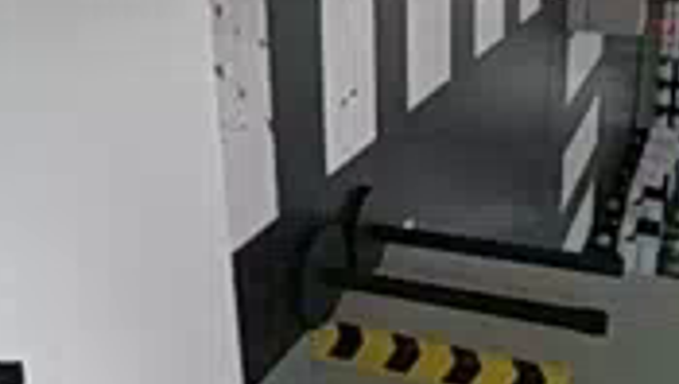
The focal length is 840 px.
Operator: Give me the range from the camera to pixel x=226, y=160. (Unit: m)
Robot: About 2.13m.
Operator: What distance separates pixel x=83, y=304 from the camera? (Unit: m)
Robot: About 0.55m.
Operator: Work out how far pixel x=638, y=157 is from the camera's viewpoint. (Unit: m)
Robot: About 11.86m.
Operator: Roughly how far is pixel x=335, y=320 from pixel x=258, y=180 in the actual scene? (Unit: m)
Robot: About 0.70m.
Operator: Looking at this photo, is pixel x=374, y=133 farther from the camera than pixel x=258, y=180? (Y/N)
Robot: Y.
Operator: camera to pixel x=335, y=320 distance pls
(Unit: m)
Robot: About 2.79m.
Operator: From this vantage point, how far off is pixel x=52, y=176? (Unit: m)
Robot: About 0.50m.
